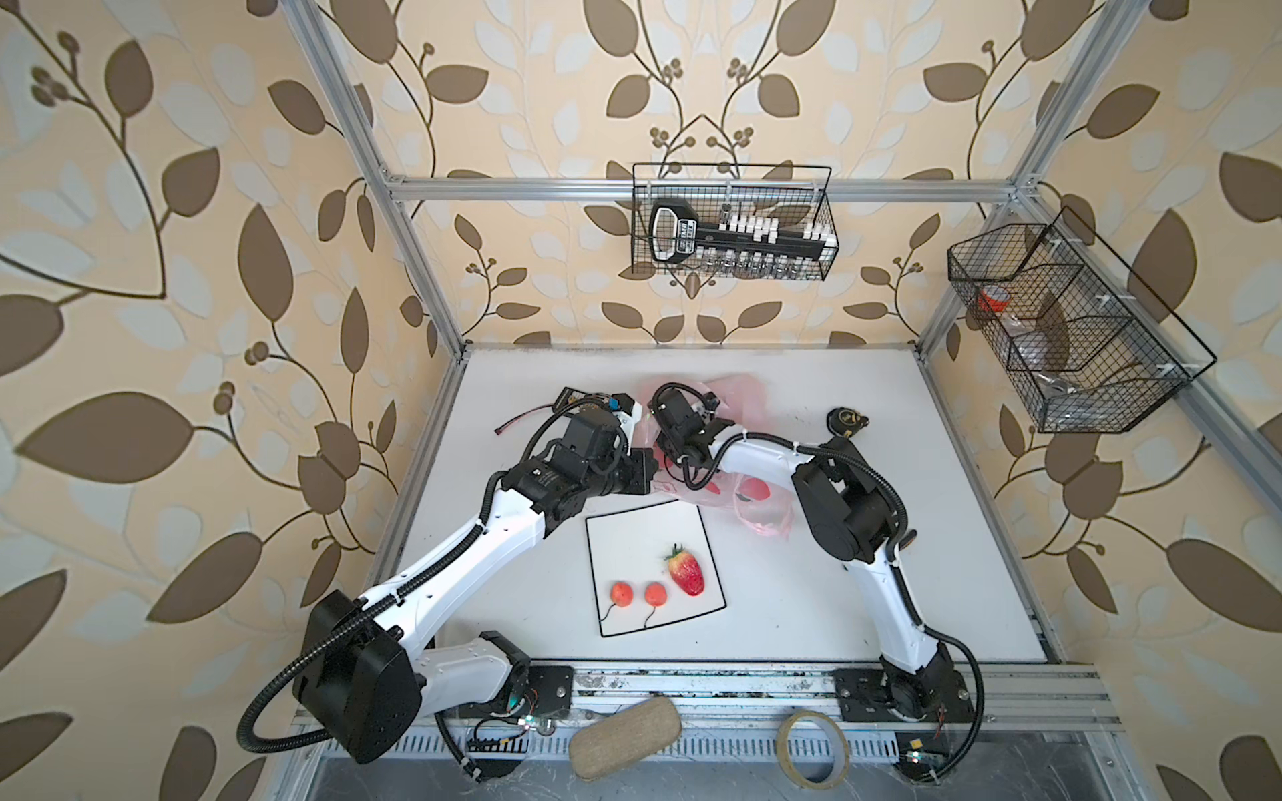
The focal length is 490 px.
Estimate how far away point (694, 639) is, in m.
0.808
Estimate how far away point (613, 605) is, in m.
0.823
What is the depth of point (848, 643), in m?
0.806
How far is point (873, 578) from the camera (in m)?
0.599
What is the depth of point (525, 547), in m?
0.536
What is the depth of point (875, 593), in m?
0.610
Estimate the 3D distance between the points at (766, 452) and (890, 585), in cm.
21.9
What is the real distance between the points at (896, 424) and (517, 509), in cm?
86.5
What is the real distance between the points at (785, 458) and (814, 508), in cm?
7.7
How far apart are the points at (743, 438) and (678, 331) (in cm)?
58.8
